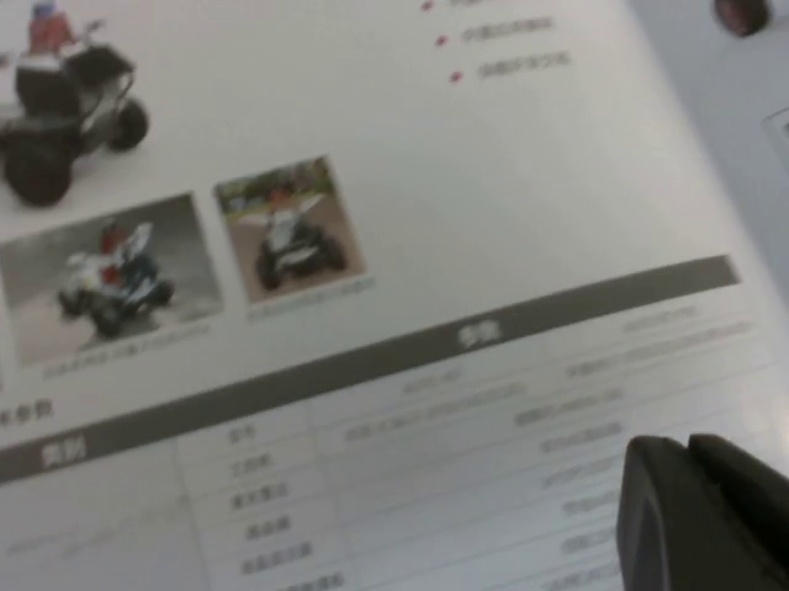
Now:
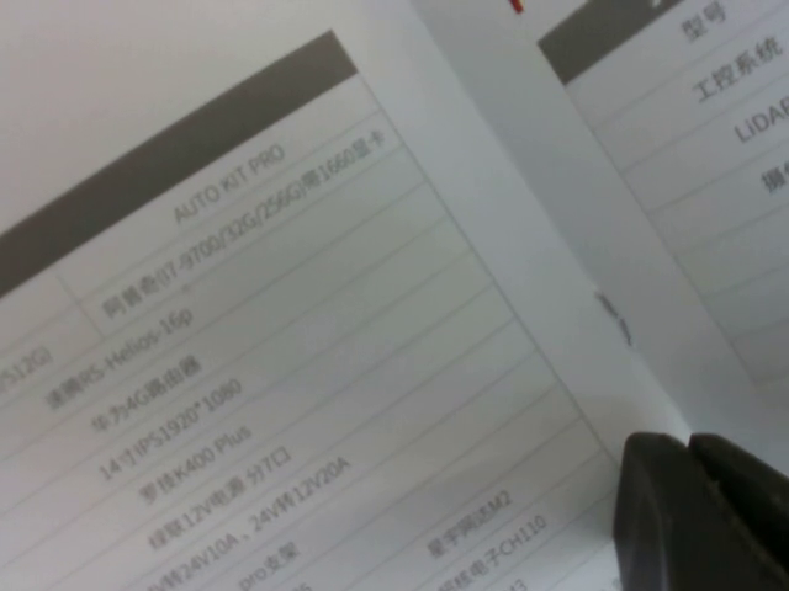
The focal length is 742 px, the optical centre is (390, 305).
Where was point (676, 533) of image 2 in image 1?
on the gripper
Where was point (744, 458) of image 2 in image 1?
on the gripper
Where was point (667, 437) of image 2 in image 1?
on the gripper
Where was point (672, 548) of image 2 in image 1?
on the gripper
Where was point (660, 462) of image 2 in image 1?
on the gripper
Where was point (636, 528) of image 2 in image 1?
on the gripper
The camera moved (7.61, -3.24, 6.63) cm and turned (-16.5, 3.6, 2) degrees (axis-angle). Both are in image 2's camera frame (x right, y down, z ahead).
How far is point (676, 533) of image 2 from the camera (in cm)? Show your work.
Same point in image 1: it moves with the camera, so can't triangulate
Estimated depth ≈ 8.2 cm
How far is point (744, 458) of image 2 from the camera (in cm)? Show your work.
Same point in image 1: it moves with the camera, so can't triangulate
Estimated depth ≈ 10.1 cm
